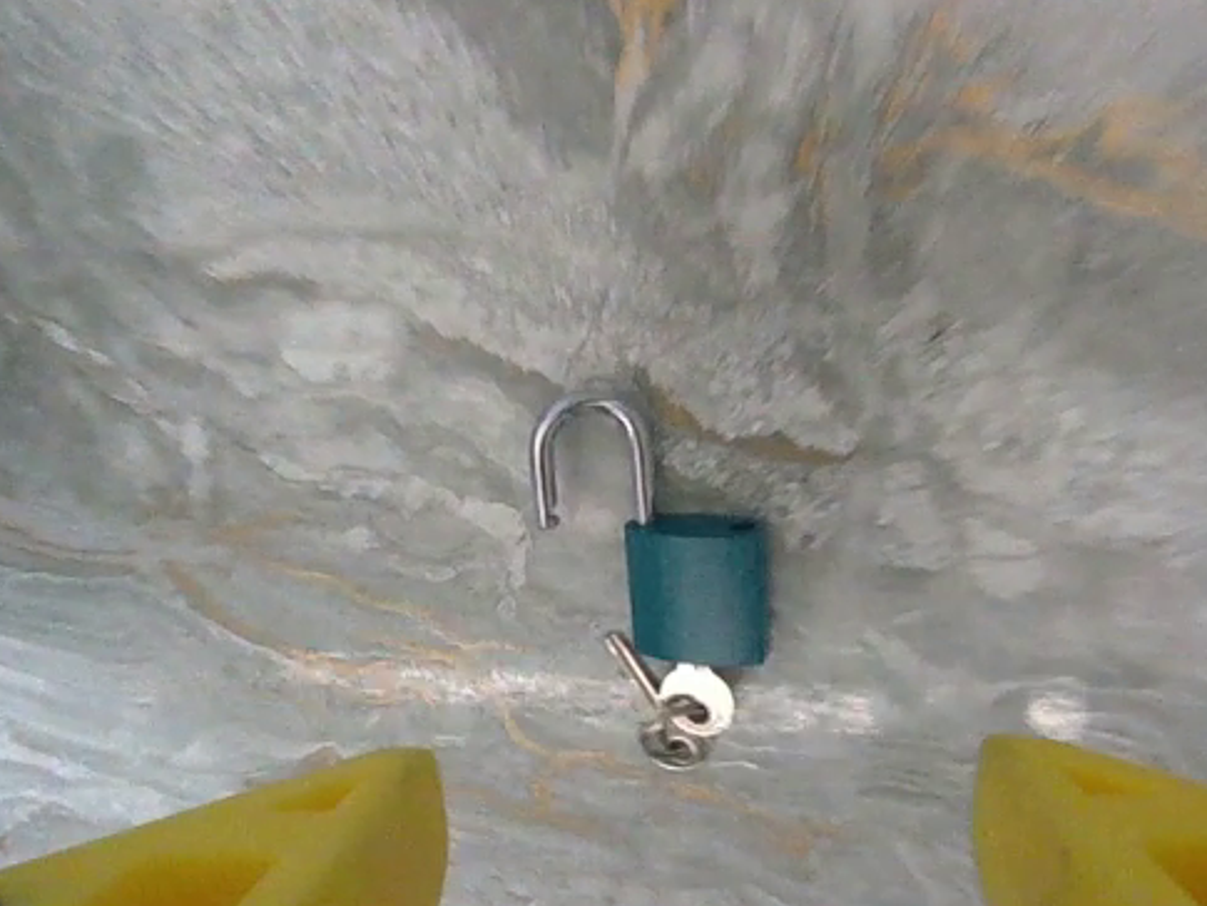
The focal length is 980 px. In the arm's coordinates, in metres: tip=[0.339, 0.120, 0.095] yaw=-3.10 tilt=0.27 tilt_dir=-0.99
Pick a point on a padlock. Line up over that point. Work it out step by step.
Padlock: at (695, 591)
Where the gripper would land: (766, 534)
Offset right in the picture ~ -0.011 m
Offset up in the picture ~ -0.009 m
Picture right, in the arm's axes = (cos(yaw), sin(yaw)) = (cos(-3.10), sin(-3.10)) = (-0.999, -0.042)
Picture up, in the arm's axes = (-sin(yaw), cos(yaw)) = (0.042, -0.999)
Move = offset right * picture right + offset up * picture up = -0.011 * (-0.999, -0.042) + (-0.009) * (0.042, -0.999) = (0.011, 0.009) m
Goal = tip + move = (0.339, 0.120) + (0.011, 0.009) = (0.350, 0.129) m
Length of the move = sqrt(0.011**2 + 0.009**2) = 0.014 m
Lined up before moving (within 0.02 m)? 0.014 < 0.02, so yes
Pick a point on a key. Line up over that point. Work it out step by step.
Key: at (670, 708)
Where the gripper would land: (766, 534)
Offset right in the picture ~ -0.019 m
Offset up in the picture ~ -0.038 m
Picture right, in the arm's axes = (cos(yaw), sin(yaw)) = (cos(-3.10), sin(-3.10)) = (-0.999, -0.042)
Picture up, in the arm's axes = (-sin(yaw), cos(yaw)) = (0.042, -0.999)
Move = offset right * picture right + offset up * picture up = -0.019 * (-0.999, -0.042) + (-0.038) * (0.042, -0.999) = (0.017, 0.039) m
Goal = tip + move = (0.339, 0.120) + (0.017, 0.039) = (0.356, 0.159) m
Length of the move = sqrt(0.017**2 + 0.039**2) = 0.043 m
Lined up before moving (within 0.02 m)? 0.043 >= 0.02, so no
